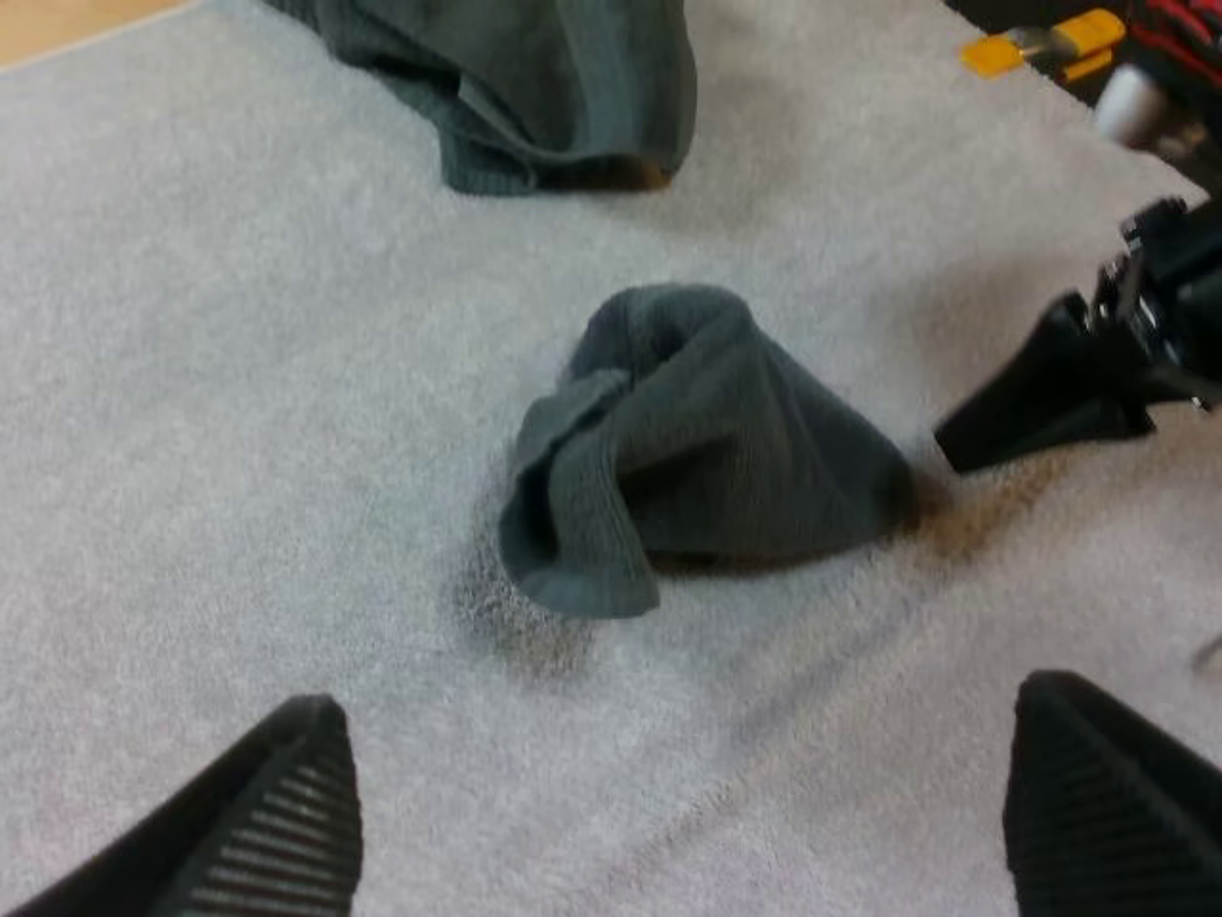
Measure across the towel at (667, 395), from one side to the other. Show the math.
Physical size ~ 11.9 cm
Edge pixels: (633, 288), (719, 558)
Size in pixels = sqrt((719 - 633)**2 + (558 - 288)**2) = 283 px
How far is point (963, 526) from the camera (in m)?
0.507
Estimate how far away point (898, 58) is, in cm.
68.5
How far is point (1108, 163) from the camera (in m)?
0.657
